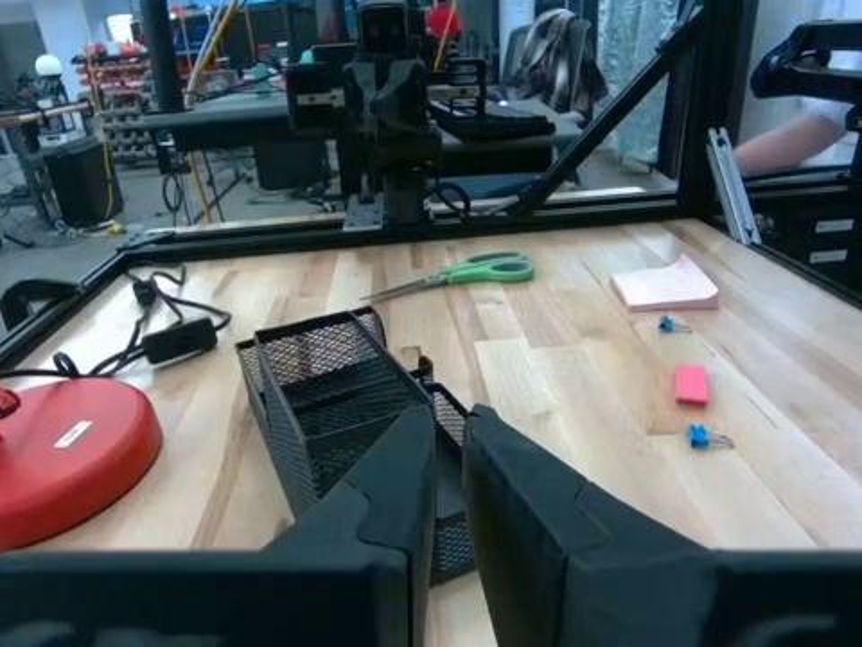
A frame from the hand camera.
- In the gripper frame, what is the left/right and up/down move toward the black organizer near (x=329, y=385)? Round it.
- 6 cm left; 12 cm down
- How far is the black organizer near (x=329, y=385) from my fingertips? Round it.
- 31 cm
